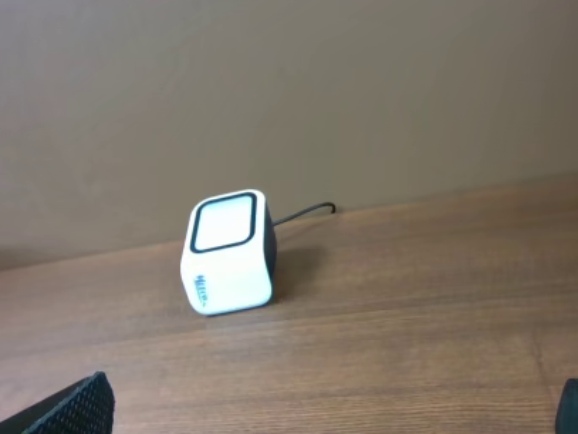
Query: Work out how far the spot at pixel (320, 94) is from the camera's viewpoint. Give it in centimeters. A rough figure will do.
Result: 57 centimeters or so.
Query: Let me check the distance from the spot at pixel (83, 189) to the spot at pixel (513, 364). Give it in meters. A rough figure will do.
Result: Approximately 0.62 meters.
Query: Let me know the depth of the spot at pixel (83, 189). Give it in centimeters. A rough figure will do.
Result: Its depth is about 71 centimeters.
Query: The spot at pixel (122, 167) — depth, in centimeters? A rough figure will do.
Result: 68 centimeters, roughly.
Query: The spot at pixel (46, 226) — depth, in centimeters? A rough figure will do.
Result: Looks like 75 centimeters.
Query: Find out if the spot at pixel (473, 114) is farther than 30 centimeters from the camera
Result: yes
